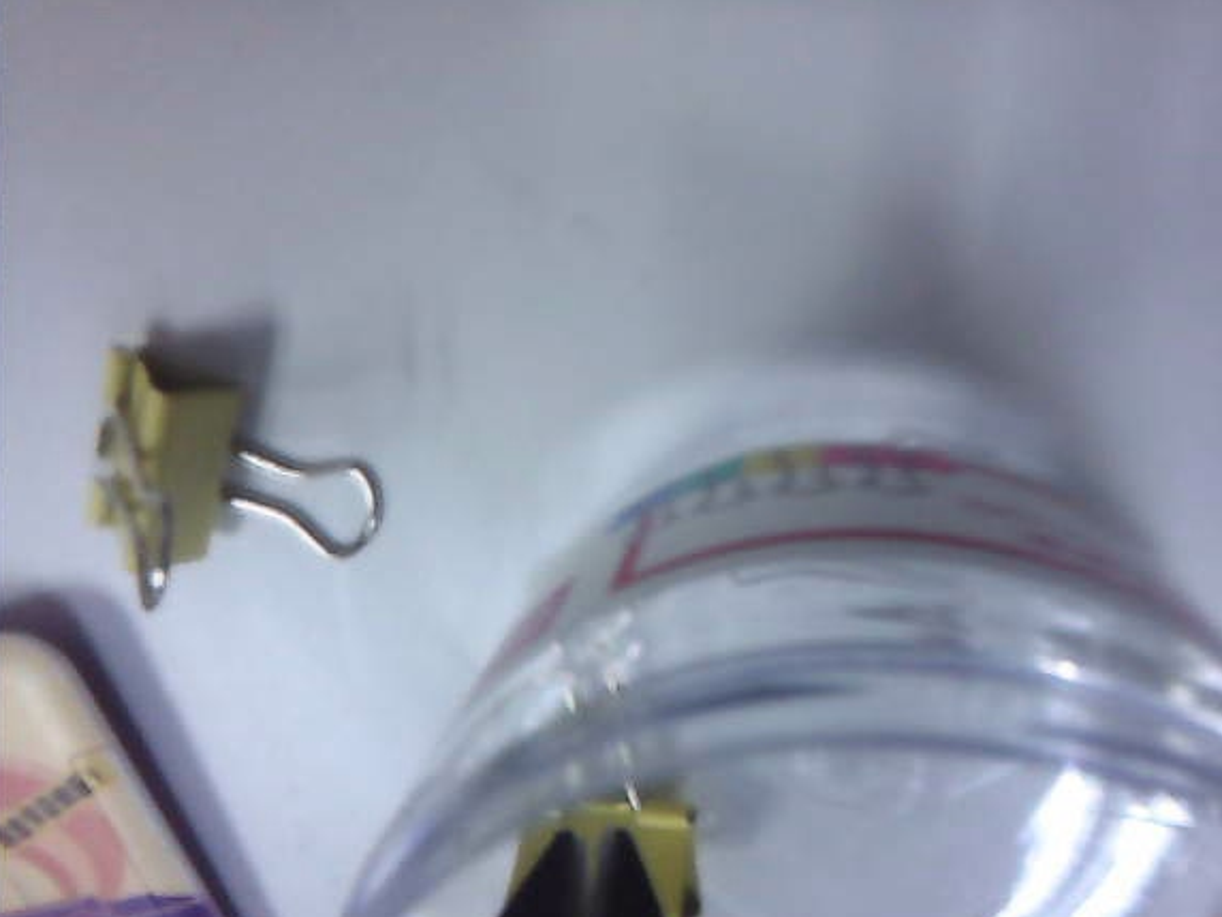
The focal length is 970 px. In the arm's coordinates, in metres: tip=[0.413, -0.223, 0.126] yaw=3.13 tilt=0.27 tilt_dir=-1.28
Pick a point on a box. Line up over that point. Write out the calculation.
Box: pixel (889, 685)
Going straight down, the gripper lands at: (629, 752)
Error right in the image: about 0.030 m
Error up in the image: about 0.009 m
Image right, in the arm's axes = (cos(yaw), sin(yaw)) = (cos(3.13), sin(3.13)) = (-1.000, 0.012)
Image up, in the arm's axes = (-sin(yaw), cos(yaw)) = (-0.012, -1.000)
Move = error right * image right + error up * image up = 0.030 * (-1.000, 0.012) + 0.009 * (-0.012, -1.000) = (-0.030, -0.009) m
Goal = tip + move = (0.413, -0.223) + (-0.030, -0.009) = (0.383, -0.232) m
Length of the move = sqrt((-0.030)^2 + (-0.009)^2) = 0.031 m
Lined up to begin with (within 0.02 m)? 0.031 >= 0.02, so no
